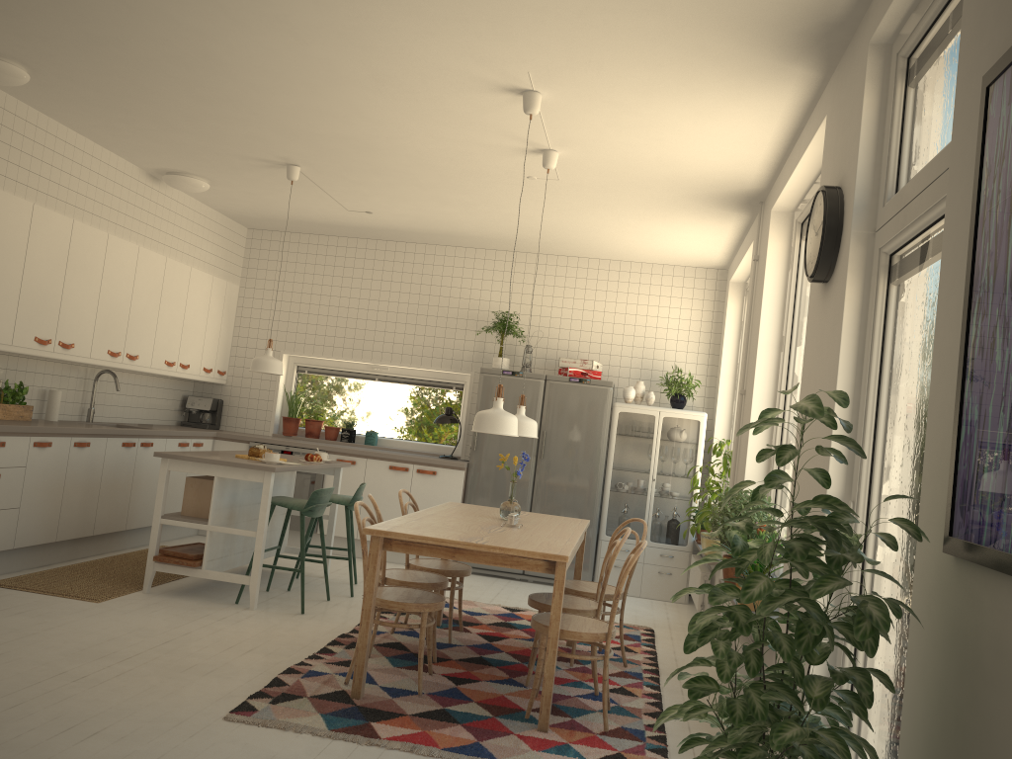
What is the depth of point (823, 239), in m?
3.325
